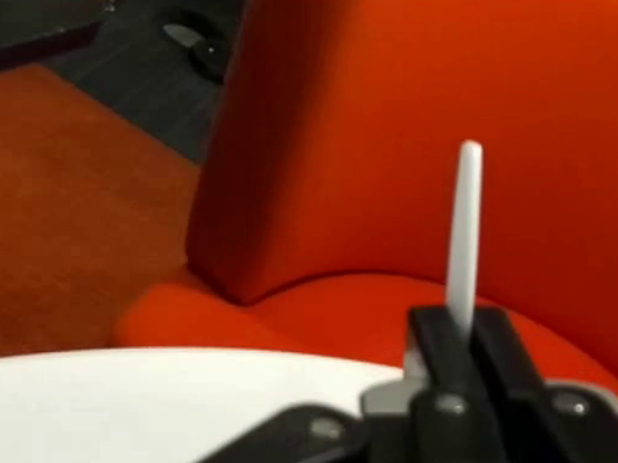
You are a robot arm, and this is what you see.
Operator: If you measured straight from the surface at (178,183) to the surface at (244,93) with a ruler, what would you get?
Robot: Approximately 861 mm.
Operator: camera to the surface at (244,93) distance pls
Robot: The depth is 755 mm.
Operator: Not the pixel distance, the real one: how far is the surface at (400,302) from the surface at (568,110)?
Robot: Roughly 261 mm in a straight line.
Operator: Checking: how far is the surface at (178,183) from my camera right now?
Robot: Close to 1597 mm.
